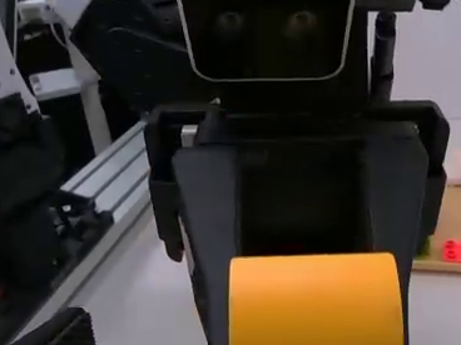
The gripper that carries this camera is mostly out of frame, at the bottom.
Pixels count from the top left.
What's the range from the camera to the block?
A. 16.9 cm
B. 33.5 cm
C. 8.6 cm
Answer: C.
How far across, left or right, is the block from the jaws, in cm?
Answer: 0.5 cm right
